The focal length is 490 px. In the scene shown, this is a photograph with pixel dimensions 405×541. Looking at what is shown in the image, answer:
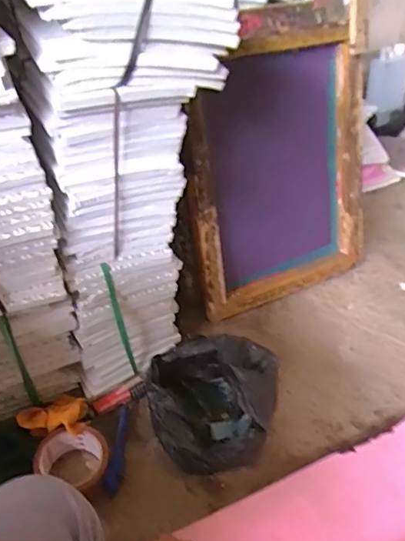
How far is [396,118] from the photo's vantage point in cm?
128.7

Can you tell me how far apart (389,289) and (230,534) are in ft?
1.815

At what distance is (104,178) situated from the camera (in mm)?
564

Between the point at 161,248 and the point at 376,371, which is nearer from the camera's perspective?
the point at 161,248

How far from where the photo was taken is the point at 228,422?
0.668 m

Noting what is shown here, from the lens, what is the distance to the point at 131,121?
54.1 centimetres

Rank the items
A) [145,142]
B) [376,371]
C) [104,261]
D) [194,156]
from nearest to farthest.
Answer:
[145,142], [104,261], [194,156], [376,371]

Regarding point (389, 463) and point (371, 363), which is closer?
point (389, 463)

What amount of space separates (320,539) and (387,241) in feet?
2.135

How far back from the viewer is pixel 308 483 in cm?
65.1

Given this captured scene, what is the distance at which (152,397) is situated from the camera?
641mm

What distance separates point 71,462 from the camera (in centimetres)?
67.3

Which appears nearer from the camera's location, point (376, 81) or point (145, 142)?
point (145, 142)

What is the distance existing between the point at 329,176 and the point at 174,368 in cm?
47.3

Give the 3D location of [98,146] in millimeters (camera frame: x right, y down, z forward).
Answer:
(-115, -137, 543)

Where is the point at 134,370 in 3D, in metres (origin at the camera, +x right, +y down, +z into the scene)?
(-0.109, 0.159, 0.773)

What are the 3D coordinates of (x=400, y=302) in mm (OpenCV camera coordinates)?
(372, 60, 930)

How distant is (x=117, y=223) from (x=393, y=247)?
0.671 metres

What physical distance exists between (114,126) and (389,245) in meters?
0.725

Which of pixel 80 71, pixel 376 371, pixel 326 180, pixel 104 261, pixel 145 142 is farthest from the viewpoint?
pixel 326 180

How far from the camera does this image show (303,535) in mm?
616

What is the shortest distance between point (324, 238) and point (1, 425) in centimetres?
66.5

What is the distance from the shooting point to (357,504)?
635 mm
